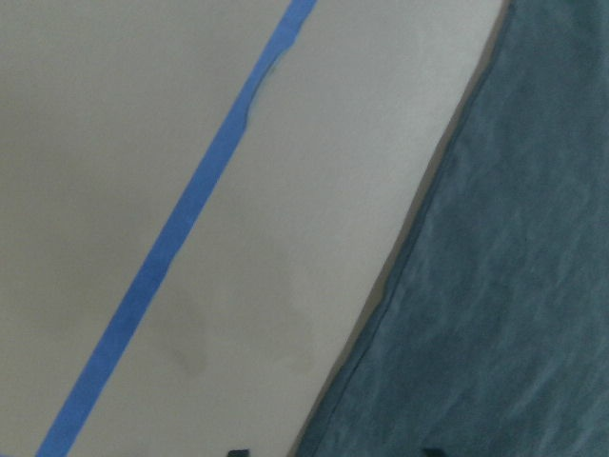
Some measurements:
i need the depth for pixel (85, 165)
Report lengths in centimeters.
About 17.2 cm.
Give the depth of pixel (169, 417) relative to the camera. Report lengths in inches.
Approximately 7.1 in.
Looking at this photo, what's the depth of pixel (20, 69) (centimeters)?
It's about 16.5 cm away.
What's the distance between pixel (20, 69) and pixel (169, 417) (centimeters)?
Straight line: 14.6 cm.
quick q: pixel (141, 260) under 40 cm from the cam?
yep
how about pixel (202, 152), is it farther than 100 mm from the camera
yep
